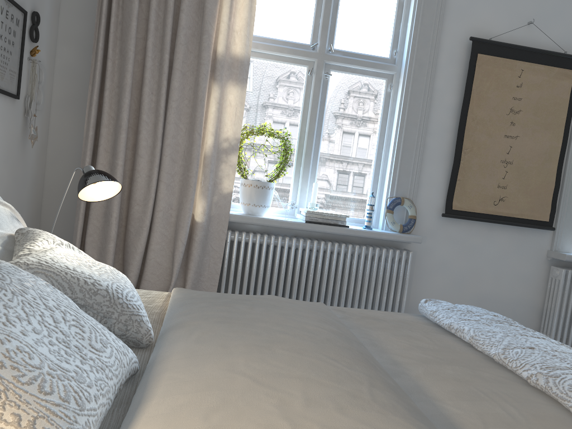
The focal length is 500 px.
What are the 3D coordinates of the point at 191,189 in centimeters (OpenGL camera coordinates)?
(-51, 19, -270)

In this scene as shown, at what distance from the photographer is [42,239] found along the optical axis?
1356mm

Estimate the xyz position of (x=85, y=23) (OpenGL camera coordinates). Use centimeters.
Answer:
(-115, 115, -284)

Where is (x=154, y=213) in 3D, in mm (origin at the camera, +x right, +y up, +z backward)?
(-721, 54, -2714)

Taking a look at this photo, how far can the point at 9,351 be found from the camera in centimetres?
64

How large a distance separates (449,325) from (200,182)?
1.64 m

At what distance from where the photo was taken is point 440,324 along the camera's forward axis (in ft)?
5.39

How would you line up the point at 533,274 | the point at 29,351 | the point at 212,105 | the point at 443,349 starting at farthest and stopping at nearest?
1. the point at 533,274
2. the point at 212,105
3. the point at 443,349
4. the point at 29,351

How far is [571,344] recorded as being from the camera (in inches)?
129

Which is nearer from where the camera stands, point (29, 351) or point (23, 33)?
point (29, 351)

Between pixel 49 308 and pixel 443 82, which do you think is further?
pixel 443 82

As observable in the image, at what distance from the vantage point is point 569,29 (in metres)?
3.21

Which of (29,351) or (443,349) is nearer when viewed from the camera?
(29,351)

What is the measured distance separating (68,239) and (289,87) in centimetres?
164

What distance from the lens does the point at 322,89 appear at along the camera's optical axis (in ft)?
10.3

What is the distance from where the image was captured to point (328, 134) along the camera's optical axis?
3200mm

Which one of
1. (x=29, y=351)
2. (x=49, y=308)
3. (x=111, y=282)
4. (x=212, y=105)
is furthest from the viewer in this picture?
(x=212, y=105)

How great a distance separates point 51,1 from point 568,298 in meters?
3.61

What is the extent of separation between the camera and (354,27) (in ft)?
10.4

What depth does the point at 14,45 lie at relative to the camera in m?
2.29

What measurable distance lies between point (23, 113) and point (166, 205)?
33.0 inches

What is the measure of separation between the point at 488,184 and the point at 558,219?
0.56 m

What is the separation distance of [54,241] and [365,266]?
208 centimetres
